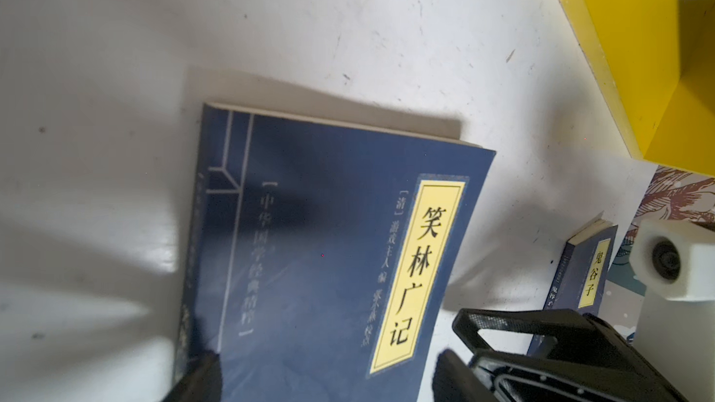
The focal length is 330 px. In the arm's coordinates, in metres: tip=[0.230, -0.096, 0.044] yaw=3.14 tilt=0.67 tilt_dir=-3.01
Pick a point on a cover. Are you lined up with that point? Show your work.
Cover: pixel (316, 271)
Going straight down, the gripper lands at: (278, 315)
Error right in the picture ≈ 0.015 m
Error up in the picture ≈ 0.010 m
Picture right, in the arm's axes = (cos(yaw), sin(yaw)) = (cos(3.14), sin(3.14)) = (-1.000, 0.002)
Picture up, in the arm's axes = (-sin(yaw), cos(yaw)) = (-0.002, -1.000)
Move = error right × picture right + error up × picture up = 0.015 × (-1.000, 0.002) + 0.010 × (-0.002, -1.000) = (-0.015, -0.010) m
Target = tip + move = (0.230, -0.096) + (-0.015, -0.010) = (0.215, -0.106) m
Length of the move = √((-0.015)² + (-0.010)²) = 0.018 m
Lined up (within 0.02 m)? 0.018 < 0.02, so yes
